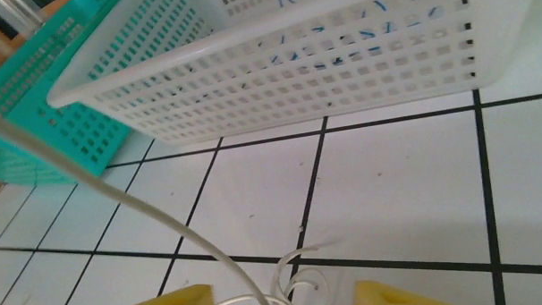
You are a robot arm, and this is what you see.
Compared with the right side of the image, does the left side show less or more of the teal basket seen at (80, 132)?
More.

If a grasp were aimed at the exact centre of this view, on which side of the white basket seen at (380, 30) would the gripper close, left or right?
Left.

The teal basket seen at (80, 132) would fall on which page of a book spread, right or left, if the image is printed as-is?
Left.

